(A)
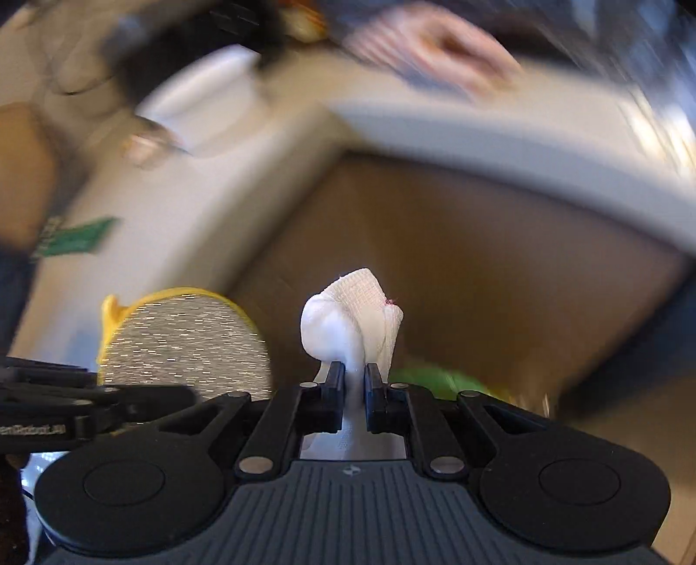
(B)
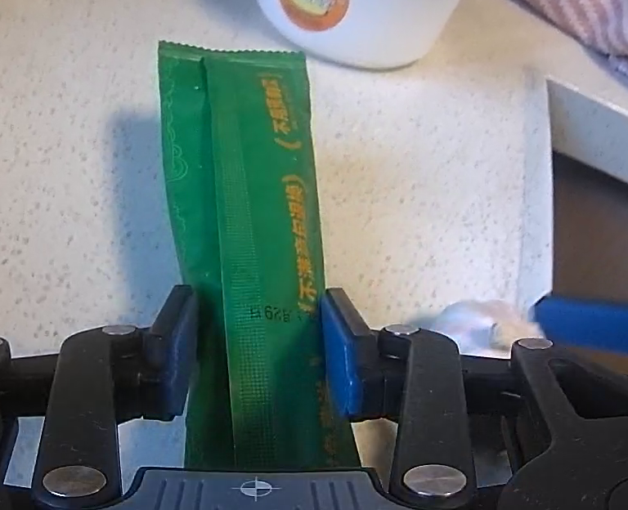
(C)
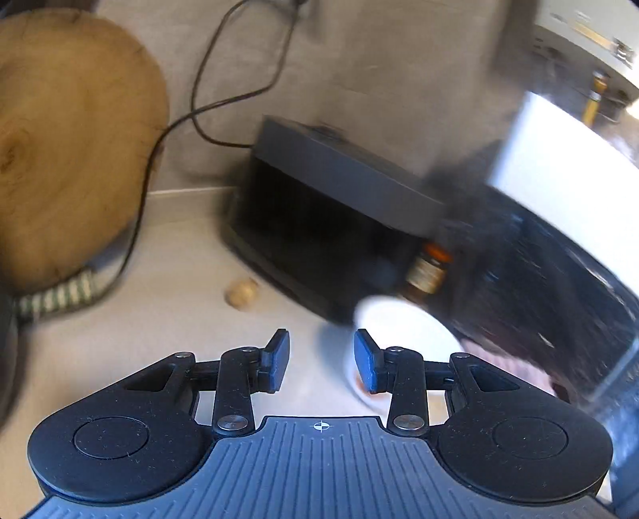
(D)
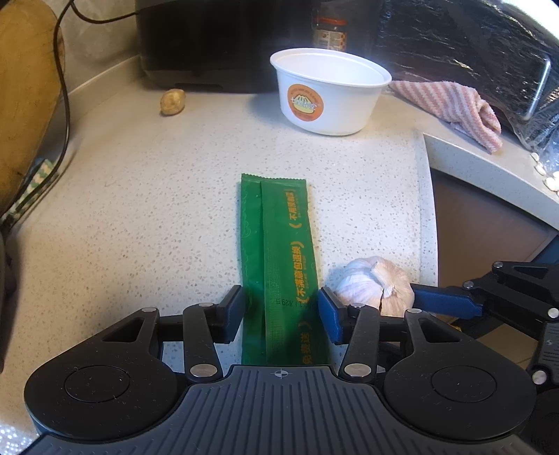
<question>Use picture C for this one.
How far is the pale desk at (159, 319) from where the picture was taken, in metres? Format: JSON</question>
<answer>{"estimate_m": 0.303}</answer>
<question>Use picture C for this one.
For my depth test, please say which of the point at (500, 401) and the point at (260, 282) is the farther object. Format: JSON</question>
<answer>{"estimate": "point at (260, 282)"}</answer>
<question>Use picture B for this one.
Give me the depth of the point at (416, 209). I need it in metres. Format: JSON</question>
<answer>{"estimate_m": 0.272}</answer>
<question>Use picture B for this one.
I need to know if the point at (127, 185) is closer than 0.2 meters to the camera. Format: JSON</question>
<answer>{"estimate": false}</answer>
